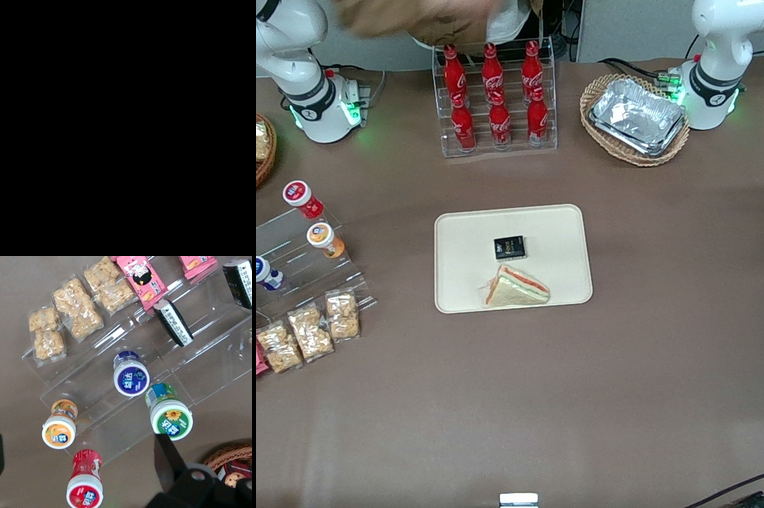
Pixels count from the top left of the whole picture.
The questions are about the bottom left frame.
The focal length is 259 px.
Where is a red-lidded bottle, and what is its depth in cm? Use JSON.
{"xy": [85, 481], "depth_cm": 37.6}
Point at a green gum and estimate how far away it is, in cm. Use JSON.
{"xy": [170, 417], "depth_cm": 34.3}
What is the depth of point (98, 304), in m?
0.51
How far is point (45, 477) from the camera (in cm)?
64.8
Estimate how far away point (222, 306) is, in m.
0.53
